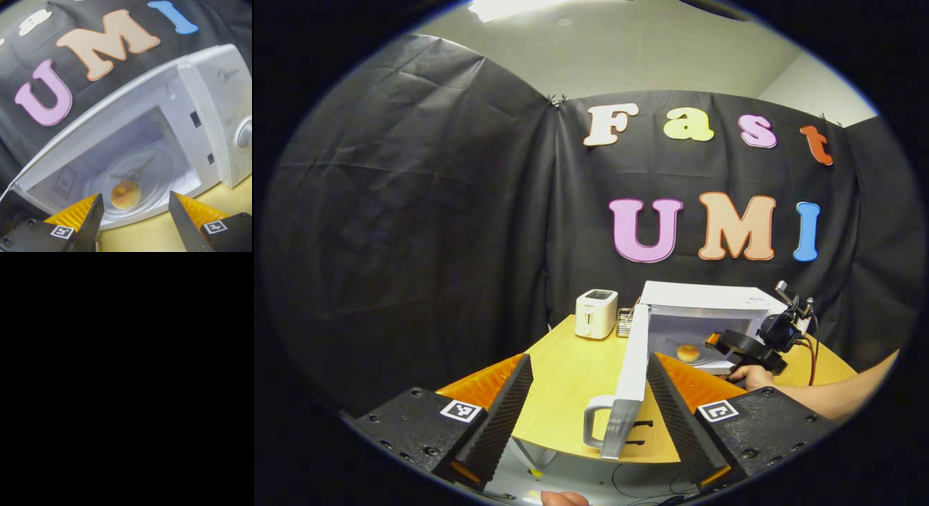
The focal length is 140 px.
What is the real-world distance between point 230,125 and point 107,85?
20.18 inches

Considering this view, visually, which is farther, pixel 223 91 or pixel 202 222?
pixel 223 91

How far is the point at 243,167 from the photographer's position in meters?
0.145

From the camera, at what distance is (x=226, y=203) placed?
0.510 feet

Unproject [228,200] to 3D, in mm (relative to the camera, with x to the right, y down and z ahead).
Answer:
(188, 152, 158)

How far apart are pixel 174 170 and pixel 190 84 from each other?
0.680ft

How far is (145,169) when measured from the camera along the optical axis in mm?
310

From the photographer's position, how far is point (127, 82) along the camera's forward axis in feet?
1.810

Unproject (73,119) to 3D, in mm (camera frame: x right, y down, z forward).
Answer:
(-243, -37, 594)

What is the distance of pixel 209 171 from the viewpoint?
0.588 ft

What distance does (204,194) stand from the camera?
20.5 cm

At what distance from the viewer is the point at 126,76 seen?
0.543 meters

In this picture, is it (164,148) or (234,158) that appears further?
(164,148)

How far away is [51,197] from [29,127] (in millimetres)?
528

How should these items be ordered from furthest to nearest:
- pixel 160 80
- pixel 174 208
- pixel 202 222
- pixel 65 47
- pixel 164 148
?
pixel 65 47, pixel 164 148, pixel 160 80, pixel 174 208, pixel 202 222

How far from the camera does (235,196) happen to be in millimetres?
154

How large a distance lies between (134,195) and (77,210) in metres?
0.175

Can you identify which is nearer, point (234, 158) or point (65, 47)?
point (234, 158)

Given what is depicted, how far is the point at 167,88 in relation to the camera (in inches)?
5.30

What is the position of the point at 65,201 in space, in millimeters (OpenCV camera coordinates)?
(-136, 181, 230)

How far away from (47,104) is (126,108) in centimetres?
56.2

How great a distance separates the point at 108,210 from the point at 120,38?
0.687 metres

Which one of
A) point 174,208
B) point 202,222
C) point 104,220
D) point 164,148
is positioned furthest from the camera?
point 164,148
